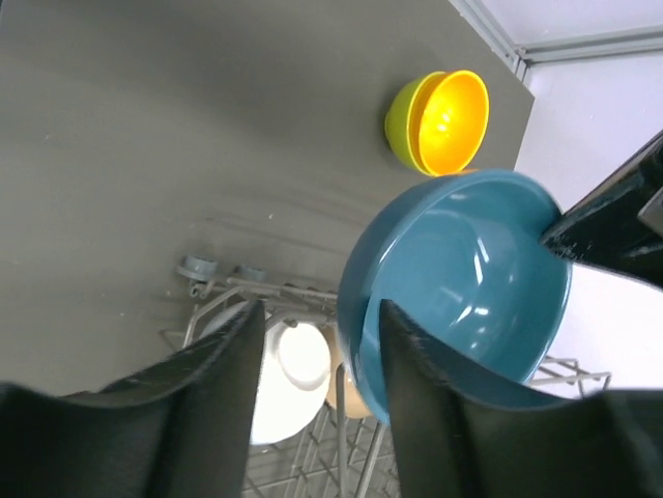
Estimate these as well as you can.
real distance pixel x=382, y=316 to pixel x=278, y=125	11.5 inches
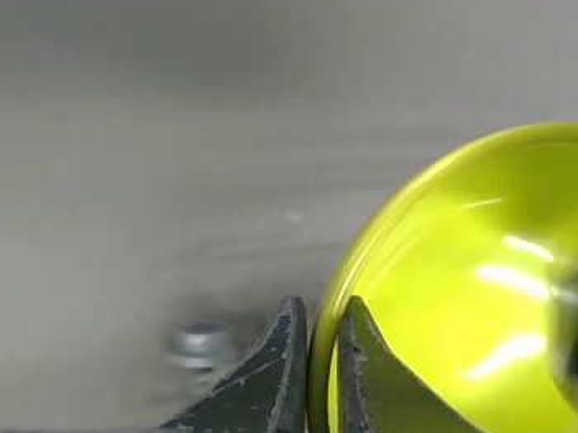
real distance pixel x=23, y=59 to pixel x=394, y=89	8.4 inches
